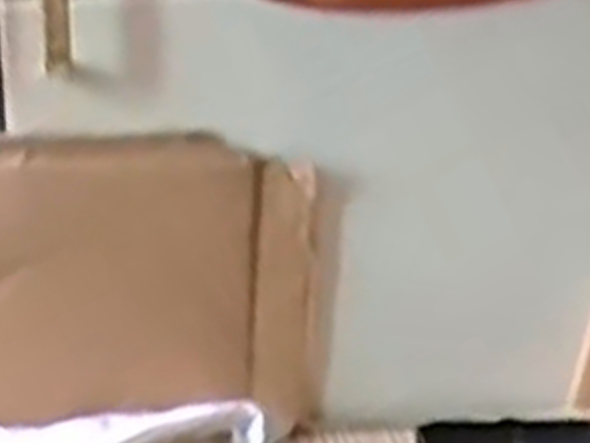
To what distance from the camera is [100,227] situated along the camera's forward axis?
0.816 m

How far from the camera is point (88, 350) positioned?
2.793 ft

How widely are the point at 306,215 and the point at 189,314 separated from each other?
9.1 cm

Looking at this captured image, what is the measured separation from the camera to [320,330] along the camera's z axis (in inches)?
34.93

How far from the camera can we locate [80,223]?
2.678 feet

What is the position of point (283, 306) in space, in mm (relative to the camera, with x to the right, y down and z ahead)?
(-7, 50, 871)

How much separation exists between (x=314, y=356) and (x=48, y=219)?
7.30 inches

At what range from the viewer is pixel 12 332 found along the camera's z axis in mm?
846

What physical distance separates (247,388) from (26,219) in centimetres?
16.6

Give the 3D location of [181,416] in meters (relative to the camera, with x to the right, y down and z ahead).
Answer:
(-0.066, 0.113, 0.852)

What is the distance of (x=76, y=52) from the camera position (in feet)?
2.655

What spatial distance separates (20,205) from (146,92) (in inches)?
3.74

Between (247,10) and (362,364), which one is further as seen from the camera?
(362,364)

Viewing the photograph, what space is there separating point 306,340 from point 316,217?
0.246ft

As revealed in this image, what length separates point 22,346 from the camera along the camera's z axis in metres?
0.849

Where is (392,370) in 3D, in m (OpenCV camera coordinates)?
(0.059, 0.091, 0.909)

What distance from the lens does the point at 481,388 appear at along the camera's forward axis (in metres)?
0.925

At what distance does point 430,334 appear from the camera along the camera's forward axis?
91.4 centimetres

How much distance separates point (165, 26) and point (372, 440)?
26.4 centimetres
